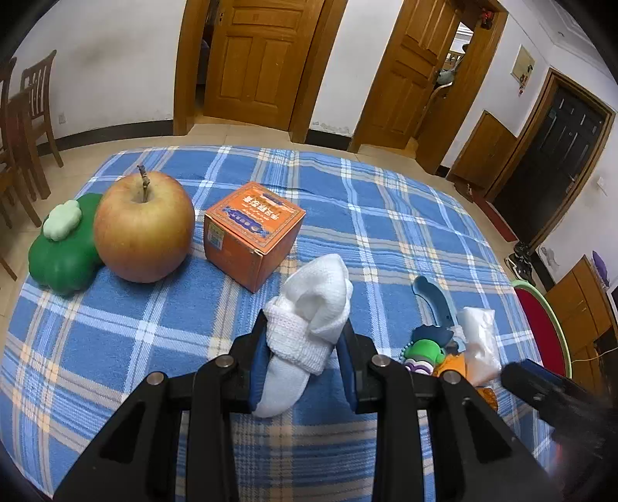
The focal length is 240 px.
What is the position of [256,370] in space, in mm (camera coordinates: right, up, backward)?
(-18, -41, -76)

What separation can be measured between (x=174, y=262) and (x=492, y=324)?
0.799 feet

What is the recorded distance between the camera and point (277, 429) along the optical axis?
99 mm

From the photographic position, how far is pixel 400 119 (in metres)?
1.911

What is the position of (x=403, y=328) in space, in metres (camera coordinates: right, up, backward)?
(0.072, -0.054, -0.160)

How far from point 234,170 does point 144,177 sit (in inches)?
5.27

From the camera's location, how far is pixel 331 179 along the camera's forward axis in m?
0.263

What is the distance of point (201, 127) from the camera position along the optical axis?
1523mm

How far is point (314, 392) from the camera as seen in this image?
11.8 cm

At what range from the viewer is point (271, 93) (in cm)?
150.9

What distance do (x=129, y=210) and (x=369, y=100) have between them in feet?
5.992

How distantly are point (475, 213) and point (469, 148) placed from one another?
67.8 centimetres

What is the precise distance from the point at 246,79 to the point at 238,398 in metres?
2.017

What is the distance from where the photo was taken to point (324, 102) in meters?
1.411

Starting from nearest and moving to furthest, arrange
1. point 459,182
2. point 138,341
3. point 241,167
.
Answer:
point 138,341 < point 241,167 < point 459,182

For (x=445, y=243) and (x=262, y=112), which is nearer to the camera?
(x=445, y=243)

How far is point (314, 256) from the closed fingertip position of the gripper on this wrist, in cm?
6.4

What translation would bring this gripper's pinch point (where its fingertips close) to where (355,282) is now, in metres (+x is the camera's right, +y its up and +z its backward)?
(0.038, 0.015, -0.046)

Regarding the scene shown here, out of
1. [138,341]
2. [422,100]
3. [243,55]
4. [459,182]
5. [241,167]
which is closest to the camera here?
[138,341]

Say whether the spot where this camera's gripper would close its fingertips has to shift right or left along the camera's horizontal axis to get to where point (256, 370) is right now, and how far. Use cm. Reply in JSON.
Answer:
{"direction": "left", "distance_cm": 1.7}

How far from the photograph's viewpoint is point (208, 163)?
9.08 inches

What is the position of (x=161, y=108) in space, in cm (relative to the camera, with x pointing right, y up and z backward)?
(-100.2, 102.2, -118.5)

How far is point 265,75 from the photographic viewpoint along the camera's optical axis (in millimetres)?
1403

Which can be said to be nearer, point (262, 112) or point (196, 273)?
point (196, 273)

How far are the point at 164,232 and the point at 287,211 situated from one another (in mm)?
74

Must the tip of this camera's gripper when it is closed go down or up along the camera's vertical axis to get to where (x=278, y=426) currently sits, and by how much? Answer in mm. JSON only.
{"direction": "down", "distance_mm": 55}

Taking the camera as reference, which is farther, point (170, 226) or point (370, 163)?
point (370, 163)
